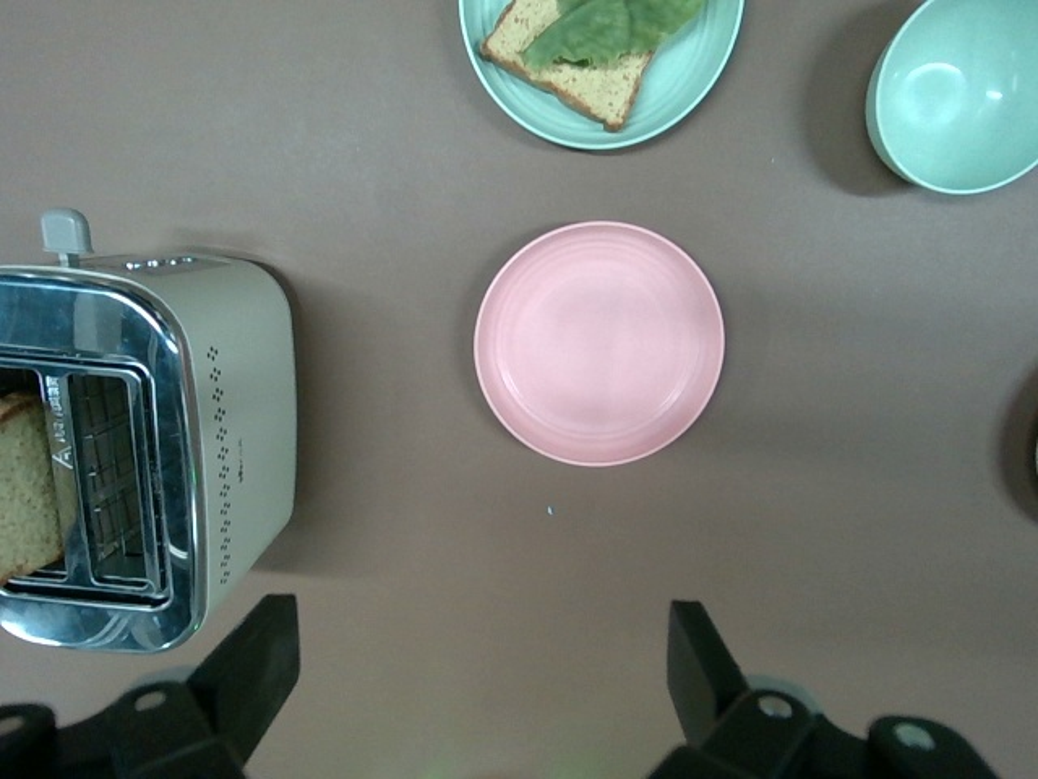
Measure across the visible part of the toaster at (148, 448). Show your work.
Actual span ≈ 26.3 cm
Edges: (148, 255), (148, 651)
Apparent span = 651 - 255 = 396 px
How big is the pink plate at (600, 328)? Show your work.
Actual span ≈ 20.0 cm
Edges: (476, 344), (722, 344)
Apparent span = 722 - 476 = 246 px
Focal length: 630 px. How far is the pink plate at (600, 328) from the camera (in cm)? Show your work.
Depth = focal length · actual span / apparent span = 630 · 20.0 / 246 = 51.2 cm
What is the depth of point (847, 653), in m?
0.592
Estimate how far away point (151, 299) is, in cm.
35.3
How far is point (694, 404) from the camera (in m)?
0.520
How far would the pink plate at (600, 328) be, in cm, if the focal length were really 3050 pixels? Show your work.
Depth = focal length · actual span / apparent span = 3050 · 20.0 / 246 = 248.0 cm
